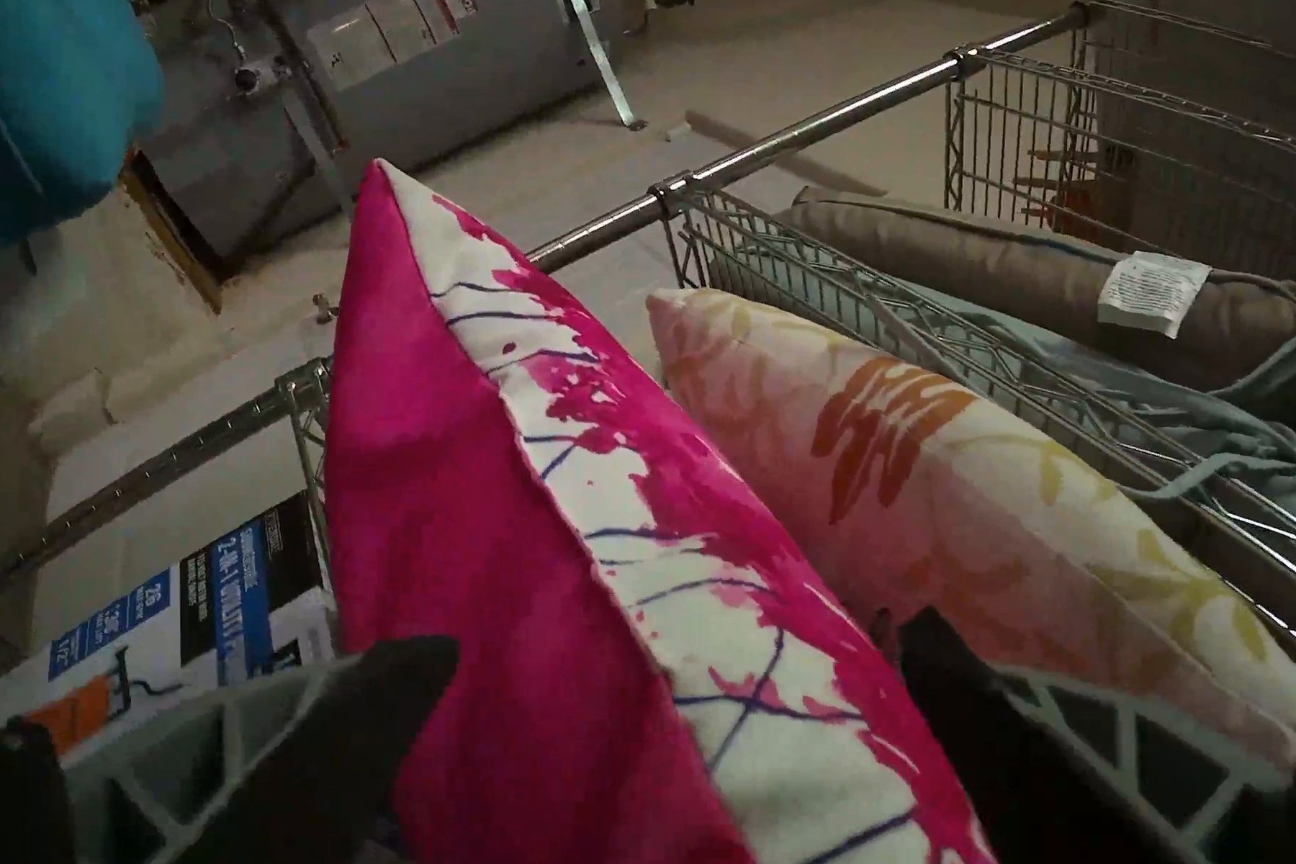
<question>Any idea how wide the white label at column 1150, row 292 is? Roughly is fine.</question>
<answer>53 mm</answer>
<question>How far does the white label at column 1150, row 292 lie from the point of view of this shot? Roughly is fine.</question>
<answer>397 mm</answer>
